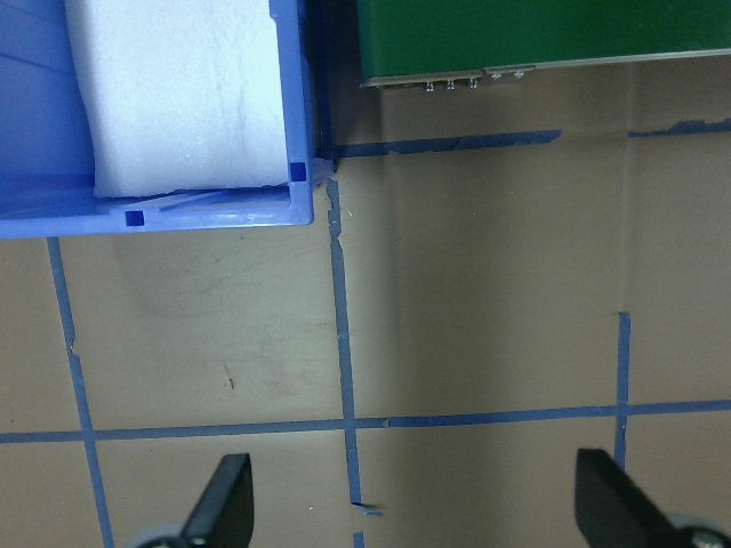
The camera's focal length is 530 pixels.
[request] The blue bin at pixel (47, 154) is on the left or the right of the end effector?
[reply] left
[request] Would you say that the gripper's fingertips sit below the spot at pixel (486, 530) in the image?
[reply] no
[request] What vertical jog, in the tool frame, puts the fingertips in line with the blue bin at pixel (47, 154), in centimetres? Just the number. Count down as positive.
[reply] -11.7
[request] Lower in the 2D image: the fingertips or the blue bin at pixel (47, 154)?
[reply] the fingertips
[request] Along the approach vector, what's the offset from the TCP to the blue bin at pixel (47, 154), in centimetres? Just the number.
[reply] 21.3
